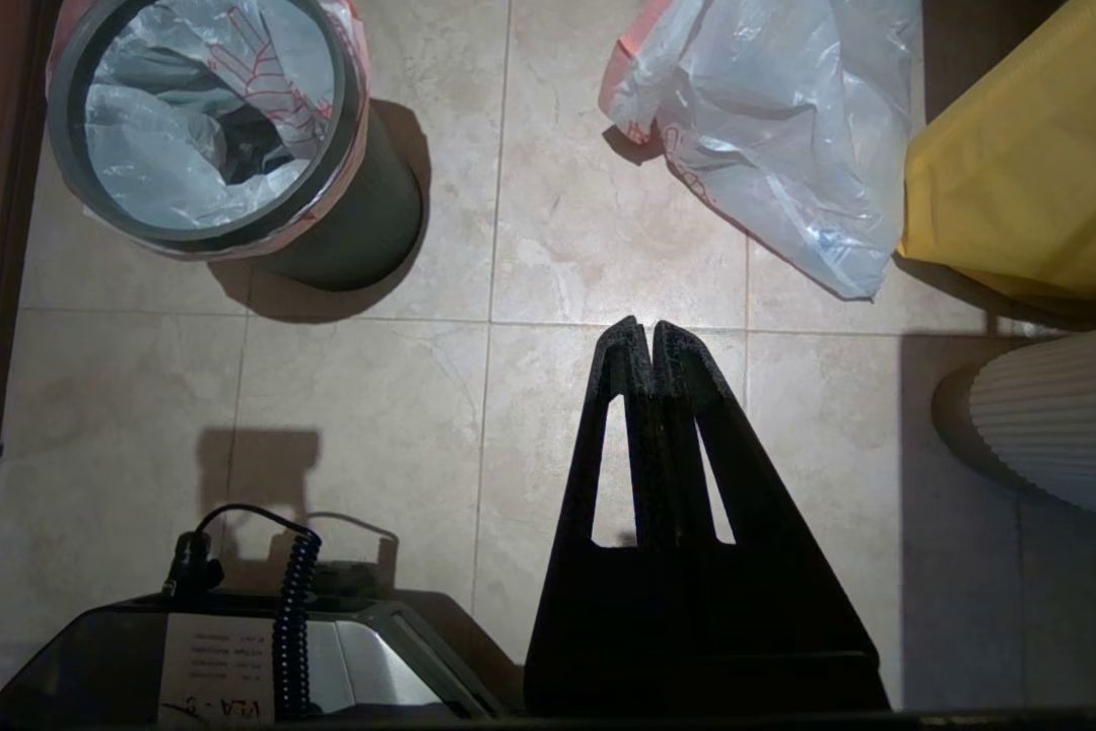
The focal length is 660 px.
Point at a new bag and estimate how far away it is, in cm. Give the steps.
Pixel: (793, 131)
Opposite edges: (621, 131), (906, 151)
Apparent size = √((906 − 621)² + (151 − 131)²) = 286 px
Real size ≈ 30.2 cm
Distance = focal length × real size / apparent size = 660 × 30.2 / 286 = 69.7 cm
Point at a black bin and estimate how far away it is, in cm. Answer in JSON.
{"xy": [378, 222], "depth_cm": 69.3}
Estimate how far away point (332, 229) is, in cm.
62.5
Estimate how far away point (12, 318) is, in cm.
81.5
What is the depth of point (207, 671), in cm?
50.0
